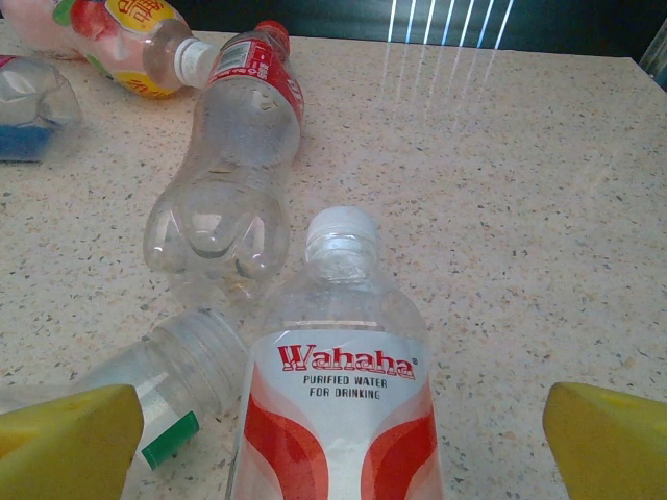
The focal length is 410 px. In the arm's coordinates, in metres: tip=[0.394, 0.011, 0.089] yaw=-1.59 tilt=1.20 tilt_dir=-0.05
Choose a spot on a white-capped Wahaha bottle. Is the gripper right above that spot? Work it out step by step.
White-capped Wahaha bottle: at (339, 406)
Going straight down, the gripper lands at: (337, 428)
Offset right in the picture ~ 0.001 m
Offset up in the picture ~ 0.006 m
Picture right, in the arm's axes = (cos(yaw), sin(yaw)) = (cos(-1.59), sin(-1.59)) = (-0.019, -1.000)
Picture up, in the arm's axes = (-sin(yaw), cos(yaw)) = (1.000, -0.019)
Move = offset right * picture right + offset up * picture up = 0.001 * (-0.019, -1.000) + 0.006 * (1.000, -0.019) = (0.006, -0.001) m
Goal = tip + move = (0.394, 0.011) + (0.006, -0.001) = (0.400, 0.010) m
Distance to move = sqrt(0.006**2 + (-0.001)**2) = 0.006 m
Lined up (within 0.02 m)? 0.006 < 0.02, so yes
